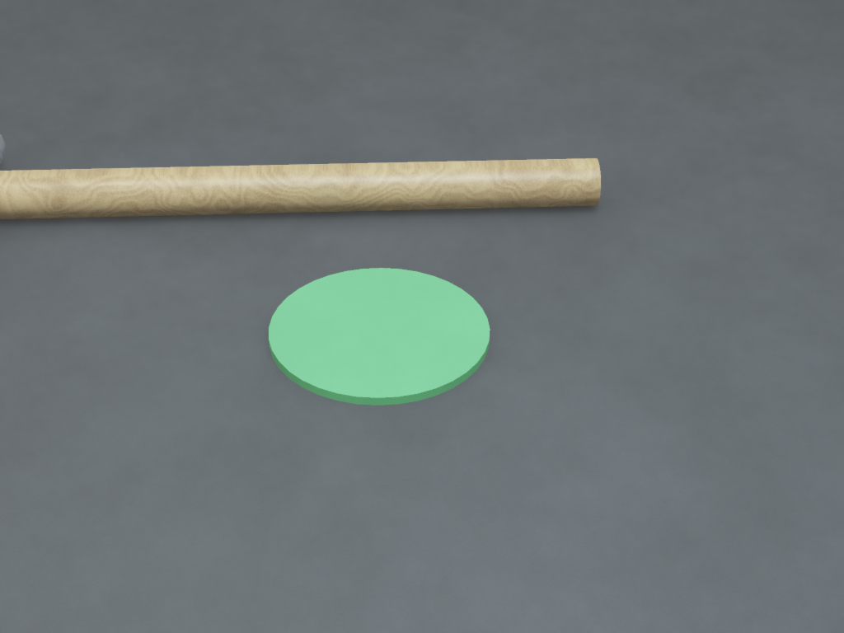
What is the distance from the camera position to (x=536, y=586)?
47.5 centimetres

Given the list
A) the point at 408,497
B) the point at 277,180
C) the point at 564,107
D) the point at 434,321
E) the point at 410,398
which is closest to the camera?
the point at 408,497

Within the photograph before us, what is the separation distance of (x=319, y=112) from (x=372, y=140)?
0.155ft

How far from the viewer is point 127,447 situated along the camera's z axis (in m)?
0.534

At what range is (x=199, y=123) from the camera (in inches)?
30.23

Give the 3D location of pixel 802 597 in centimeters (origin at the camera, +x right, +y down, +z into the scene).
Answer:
(13.6, 10.1, 47.2)

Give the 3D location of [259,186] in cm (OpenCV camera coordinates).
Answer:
(-8.2, -6.6, 66.7)

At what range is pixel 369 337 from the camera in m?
0.591

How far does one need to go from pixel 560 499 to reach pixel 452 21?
0.469m

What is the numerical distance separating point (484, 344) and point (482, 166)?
0.126 m

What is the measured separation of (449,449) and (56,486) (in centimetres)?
15.6

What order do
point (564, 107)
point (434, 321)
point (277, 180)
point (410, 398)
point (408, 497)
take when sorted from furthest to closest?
point (564, 107), point (277, 180), point (434, 321), point (410, 398), point (408, 497)

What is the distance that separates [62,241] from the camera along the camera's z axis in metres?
0.661

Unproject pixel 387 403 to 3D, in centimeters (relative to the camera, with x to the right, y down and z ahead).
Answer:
(-1.4, 3.7, 55.8)

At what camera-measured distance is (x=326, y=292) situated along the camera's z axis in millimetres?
620

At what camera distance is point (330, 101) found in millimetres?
793

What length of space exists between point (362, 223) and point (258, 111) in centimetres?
14.2

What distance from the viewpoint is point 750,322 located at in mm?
610

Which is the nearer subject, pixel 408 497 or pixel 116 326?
pixel 408 497

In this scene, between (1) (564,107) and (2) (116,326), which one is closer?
(2) (116,326)

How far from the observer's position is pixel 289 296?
2.023 ft

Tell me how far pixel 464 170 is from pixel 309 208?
82 mm
